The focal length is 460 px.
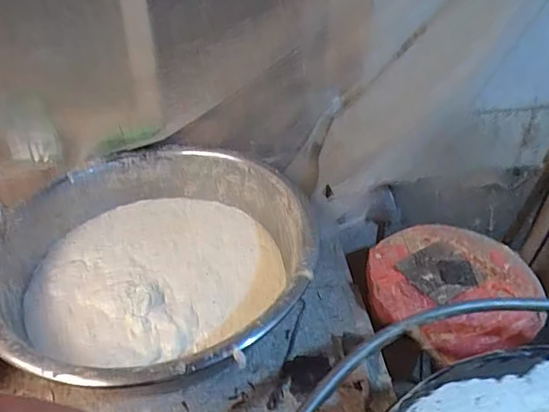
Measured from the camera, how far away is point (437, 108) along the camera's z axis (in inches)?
38.01

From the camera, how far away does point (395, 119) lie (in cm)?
98.9

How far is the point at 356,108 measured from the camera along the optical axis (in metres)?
1.021

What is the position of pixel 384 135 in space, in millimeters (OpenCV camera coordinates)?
(235, -150, 996)

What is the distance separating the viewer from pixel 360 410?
75.3cm

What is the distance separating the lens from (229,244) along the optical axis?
3.281ft

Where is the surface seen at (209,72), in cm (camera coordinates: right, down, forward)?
(-13.8, -28.2, 97.9)

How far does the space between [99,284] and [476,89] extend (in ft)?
2.802

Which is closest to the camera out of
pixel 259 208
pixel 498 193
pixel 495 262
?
pixel 495 262

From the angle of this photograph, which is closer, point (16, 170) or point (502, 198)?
point (16, 170)

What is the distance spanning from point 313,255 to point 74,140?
63.7 cm

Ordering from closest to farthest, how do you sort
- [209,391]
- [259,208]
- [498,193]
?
[209,391]
[259,208]
[498,193]

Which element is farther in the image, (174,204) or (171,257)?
(174,204)

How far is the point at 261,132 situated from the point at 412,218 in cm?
44.7

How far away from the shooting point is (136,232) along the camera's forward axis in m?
1.018

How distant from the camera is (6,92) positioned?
40.96 inches

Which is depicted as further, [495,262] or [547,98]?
[547,98]

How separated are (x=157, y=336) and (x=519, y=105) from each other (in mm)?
933

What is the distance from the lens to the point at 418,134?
0.961 metres

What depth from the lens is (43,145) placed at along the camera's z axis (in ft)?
3.514

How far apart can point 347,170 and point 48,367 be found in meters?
0.674

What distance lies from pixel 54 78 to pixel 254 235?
1.847ft

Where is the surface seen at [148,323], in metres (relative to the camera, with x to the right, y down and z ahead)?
(-0.223, 0.207, 0.816)
